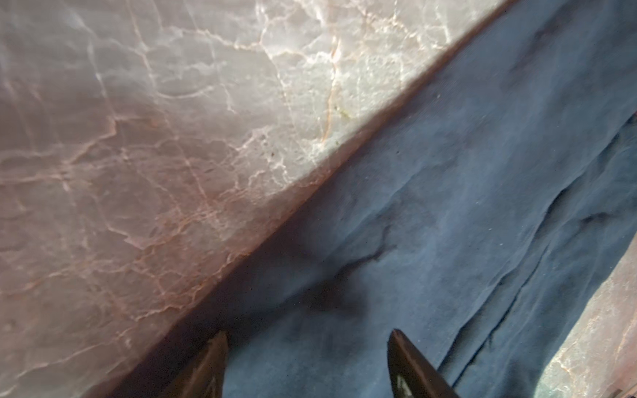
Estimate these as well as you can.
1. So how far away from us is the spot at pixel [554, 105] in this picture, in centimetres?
15.5 cm
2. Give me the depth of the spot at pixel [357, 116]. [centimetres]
11.7 cm
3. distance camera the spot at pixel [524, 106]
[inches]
5.7 in
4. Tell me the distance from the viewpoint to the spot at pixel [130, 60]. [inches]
3.1 in
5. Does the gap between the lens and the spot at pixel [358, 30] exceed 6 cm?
Yes
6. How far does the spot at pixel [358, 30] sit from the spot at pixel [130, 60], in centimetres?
9.1 cm
